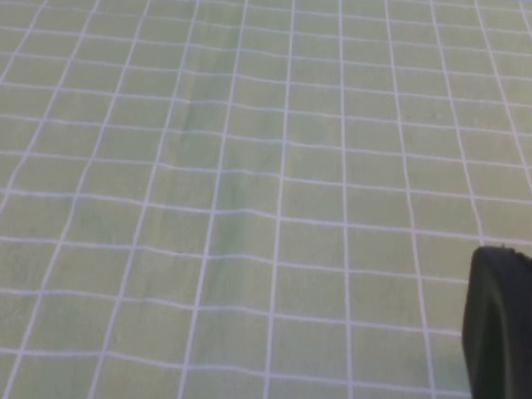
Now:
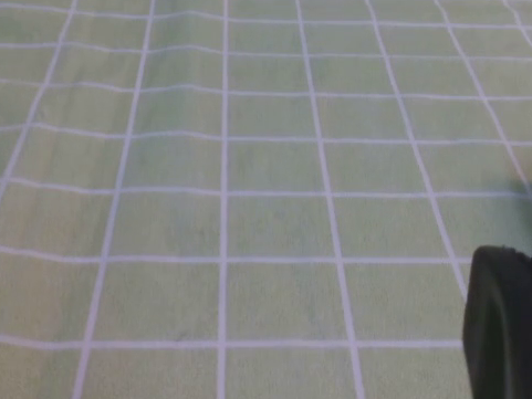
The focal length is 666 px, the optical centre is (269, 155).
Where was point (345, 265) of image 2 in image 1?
out of view
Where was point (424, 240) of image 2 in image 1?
out of view
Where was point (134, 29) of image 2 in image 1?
[198, 228]
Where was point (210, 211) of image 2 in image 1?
out of view
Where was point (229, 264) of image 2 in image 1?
out of view
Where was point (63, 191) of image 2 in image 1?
out of view
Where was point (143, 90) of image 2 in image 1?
[201, 309]
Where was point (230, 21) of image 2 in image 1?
[282, 221]
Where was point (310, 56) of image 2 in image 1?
[351, 273]
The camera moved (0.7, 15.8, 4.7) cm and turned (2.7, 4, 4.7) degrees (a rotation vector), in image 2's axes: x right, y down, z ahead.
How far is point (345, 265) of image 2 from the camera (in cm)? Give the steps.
Match in image 1: out of view, so can't triangulate
Depth ≈ 28.0 cm
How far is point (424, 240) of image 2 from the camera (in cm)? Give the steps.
Match in image 1: out of view, so can't triangulate
Depth ≈ 29.4 cm
